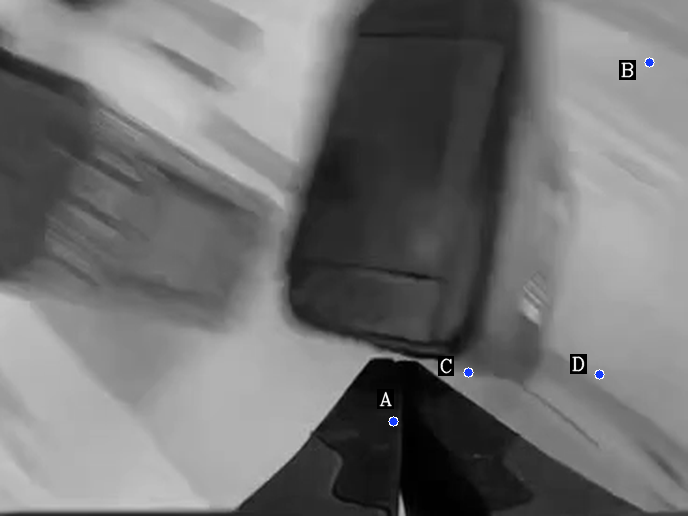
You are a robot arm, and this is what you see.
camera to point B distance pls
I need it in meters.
0.159 metres
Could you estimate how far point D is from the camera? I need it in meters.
0.147 metres
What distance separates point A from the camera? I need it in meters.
0.078 metres
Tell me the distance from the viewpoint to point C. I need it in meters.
0.159 metres
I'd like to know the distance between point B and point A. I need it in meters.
0.131 metres
